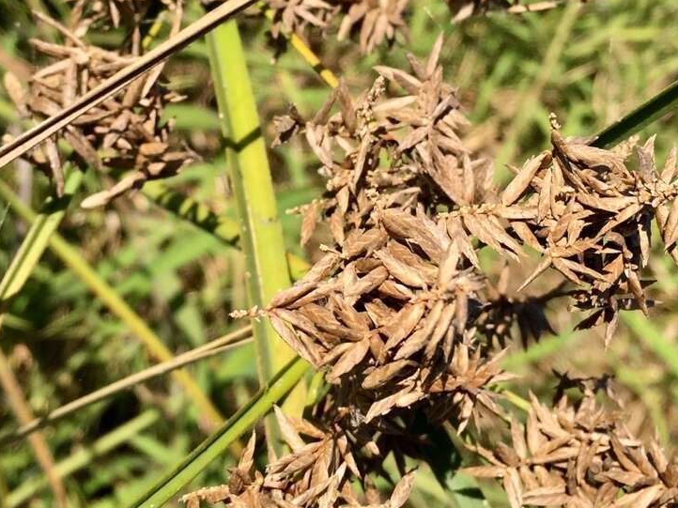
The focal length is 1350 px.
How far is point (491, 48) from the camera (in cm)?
57.0
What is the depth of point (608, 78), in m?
0.56
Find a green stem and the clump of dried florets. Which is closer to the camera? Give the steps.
Green stem: at (250, 188), depth ≈ 22.6 cm
Clump of dried florets: at (446, 369), depth ≈ 17.8 cm
Depths: 17.8 < 22.6
Closer: clump of dried florets
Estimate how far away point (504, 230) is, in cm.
17.5
